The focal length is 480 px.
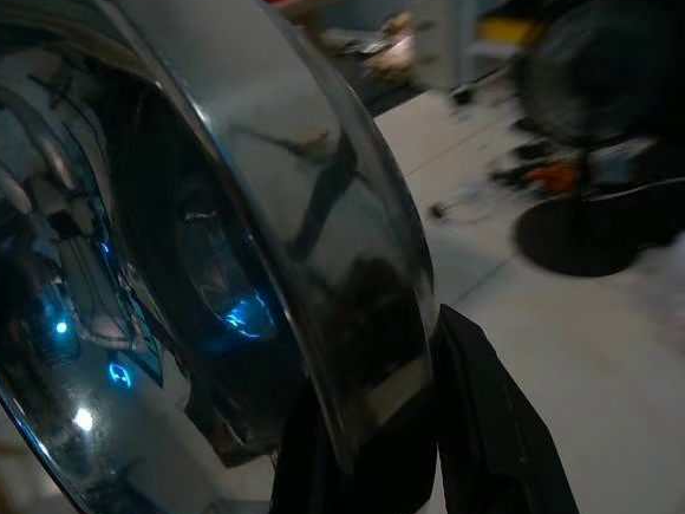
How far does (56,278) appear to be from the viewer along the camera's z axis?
162mm

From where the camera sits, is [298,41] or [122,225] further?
[122,225]

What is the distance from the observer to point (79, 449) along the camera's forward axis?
0.170m

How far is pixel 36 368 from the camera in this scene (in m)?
0.173

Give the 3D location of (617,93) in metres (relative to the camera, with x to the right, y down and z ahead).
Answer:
(0.521, -0.309, 0.909)

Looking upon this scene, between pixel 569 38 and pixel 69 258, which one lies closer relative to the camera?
pixel 69 258

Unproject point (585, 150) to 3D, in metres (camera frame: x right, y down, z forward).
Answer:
(0.517, -0.226, 1.020)

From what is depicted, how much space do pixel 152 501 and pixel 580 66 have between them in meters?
1.039

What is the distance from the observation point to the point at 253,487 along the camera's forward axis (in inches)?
6.12

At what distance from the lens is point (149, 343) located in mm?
174

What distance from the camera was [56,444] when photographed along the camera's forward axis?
6.86 inches

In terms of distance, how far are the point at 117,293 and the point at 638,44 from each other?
3.318 ft

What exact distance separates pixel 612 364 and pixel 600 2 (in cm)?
66.9

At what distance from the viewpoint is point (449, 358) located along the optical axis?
0.077m

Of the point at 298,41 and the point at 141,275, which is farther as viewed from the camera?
the point at 141,275

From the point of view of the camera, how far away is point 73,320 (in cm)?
17.1

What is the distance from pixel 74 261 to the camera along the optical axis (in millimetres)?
161

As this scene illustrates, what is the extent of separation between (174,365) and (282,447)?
116 millimetres

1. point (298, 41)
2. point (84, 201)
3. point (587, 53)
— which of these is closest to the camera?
point (298, 41)

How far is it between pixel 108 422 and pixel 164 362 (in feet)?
0.096

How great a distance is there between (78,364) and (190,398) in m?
0.044

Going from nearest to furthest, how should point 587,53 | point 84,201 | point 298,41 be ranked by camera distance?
point 298,41
point 84,201
point 587,53

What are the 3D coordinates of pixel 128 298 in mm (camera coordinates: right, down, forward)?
(-76, 15, 170)
